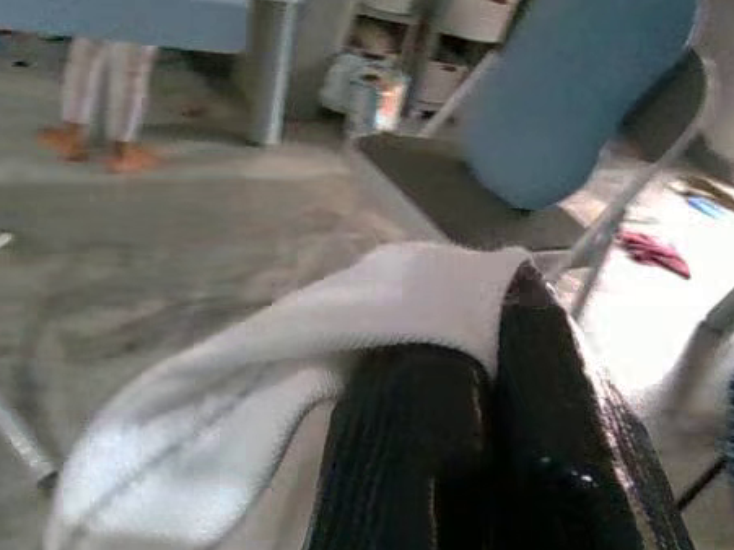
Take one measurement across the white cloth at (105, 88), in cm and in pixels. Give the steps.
Physical span ≈ 18.8 cm
Edge pixels: (64, 81), (147, 96)
Apparent span = √((147 - 64)² + (96 - 81)²) = 84 px
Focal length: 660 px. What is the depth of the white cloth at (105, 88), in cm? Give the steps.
Depth = focal length · physical span / apparent span = 660 · 18.8 / 84 = 147.7 cm
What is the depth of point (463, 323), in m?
0.075
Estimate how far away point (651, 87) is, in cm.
100.2
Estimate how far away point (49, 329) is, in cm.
109.3
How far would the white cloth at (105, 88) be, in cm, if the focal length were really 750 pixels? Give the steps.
Depth = focal length · physical span / apparent span = 750 · 18.8 / 84 = 167.9 cm
